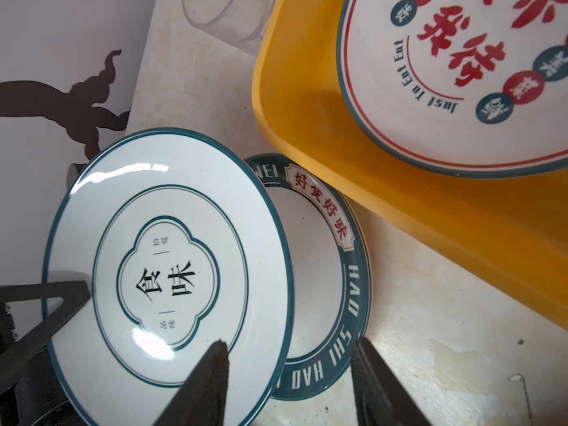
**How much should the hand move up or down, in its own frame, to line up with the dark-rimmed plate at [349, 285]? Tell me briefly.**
You'd move 6.1 cm down.

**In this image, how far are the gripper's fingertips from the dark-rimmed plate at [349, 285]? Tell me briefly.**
Around 12.3 cm to the dark-rimmed plate at [349, 285].

